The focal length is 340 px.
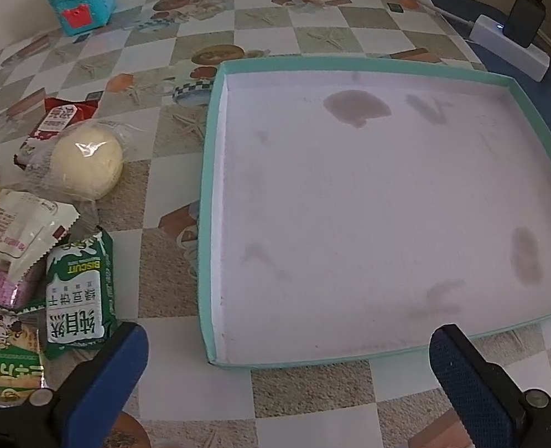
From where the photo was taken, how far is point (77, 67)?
32.5 cm

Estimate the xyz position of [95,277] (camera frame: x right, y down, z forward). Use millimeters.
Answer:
(-104, 31, 176)

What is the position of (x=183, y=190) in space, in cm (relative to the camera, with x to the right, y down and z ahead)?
(-6.4, -2.3, 23.3)

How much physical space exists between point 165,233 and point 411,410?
0.613 feet

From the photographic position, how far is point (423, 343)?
0.584 feet

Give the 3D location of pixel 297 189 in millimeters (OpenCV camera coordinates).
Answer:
(15, -23, 229)

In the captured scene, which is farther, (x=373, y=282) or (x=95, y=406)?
(x=373, y=282)

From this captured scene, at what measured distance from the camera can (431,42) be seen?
0.33 meters

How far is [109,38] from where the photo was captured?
35.2cm

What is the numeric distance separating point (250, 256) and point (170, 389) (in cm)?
9.3

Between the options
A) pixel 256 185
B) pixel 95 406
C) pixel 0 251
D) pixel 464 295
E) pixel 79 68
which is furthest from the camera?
pixel 79 68

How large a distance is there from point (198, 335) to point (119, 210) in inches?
4.25

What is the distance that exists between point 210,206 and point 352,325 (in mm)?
107

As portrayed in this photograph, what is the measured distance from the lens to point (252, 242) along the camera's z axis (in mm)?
211

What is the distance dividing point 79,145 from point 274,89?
0.17m

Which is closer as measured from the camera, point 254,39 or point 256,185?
point 256,185

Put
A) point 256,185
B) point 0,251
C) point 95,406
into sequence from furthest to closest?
point 256,185 → point 0,251 → point 95,406

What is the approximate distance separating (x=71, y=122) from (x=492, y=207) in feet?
1.15

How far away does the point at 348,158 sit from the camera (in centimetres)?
24.3

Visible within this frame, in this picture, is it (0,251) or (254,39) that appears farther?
(254,39)

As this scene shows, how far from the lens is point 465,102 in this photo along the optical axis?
28.0 cm

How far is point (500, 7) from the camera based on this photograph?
1.453ft

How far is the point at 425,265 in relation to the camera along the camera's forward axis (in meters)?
0.20
